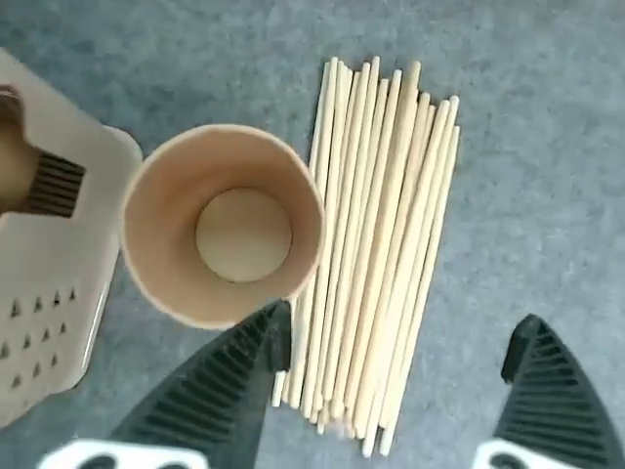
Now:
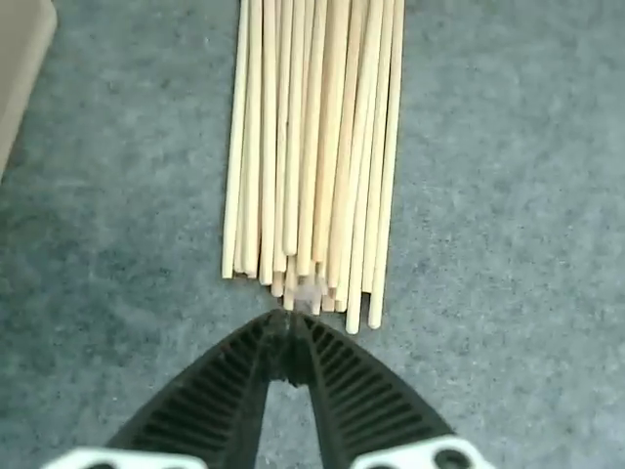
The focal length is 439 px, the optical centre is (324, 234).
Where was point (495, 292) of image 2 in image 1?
[484, 431]
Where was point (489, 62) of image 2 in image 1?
[519, 227]
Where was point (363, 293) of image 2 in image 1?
[379, 427]
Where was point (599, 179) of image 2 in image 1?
[590, 342]
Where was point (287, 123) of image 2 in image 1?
[336, 285]
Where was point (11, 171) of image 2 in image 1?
[109, 302]
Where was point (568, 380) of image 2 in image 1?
out of view
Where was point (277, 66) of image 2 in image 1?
[333, 230]
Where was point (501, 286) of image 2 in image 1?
[489, 426]
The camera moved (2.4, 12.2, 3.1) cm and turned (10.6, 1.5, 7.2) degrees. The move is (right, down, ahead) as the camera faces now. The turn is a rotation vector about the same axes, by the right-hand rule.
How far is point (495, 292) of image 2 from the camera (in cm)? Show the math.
Same point in image 1: (484, 431)
Lens distortion: small
Corrected for the turn = (484, 431) rotated by (-10.6, -1.5, -7.2) degrees = (518, 511)
Parallax in y = 511 − 292 = 219 px
Pixels from centre = 511 − 234 = 277 px
Depth = (focal length × move down − pixels from centre × move ahead) / parallax = (439 × 12.2 − 277 × 3.1) / 219 = (5355.8 − 858.7) / 219 = 4497.1 / 219 = 20.5 cm
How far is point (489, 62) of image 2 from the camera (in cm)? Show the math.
Same point in image 1: (519, 227)
Lens distortion: small
Corrected for the turn = (519, 227) rotated by (-10.6, -1.5, -7.2) degrees = (510, 284)
Parallax in y = 284 − 62 = 222 px
Pixels from centre = 284 − 234 = 50 px
Depth = (focal length × move down − pixels from centre × move ahead) / parallax = (439 × 12.2 − 50 × 3.1) / 222 = (5355.8 − 155) / 222 = 5200.8 / 222 = 23.4 cm
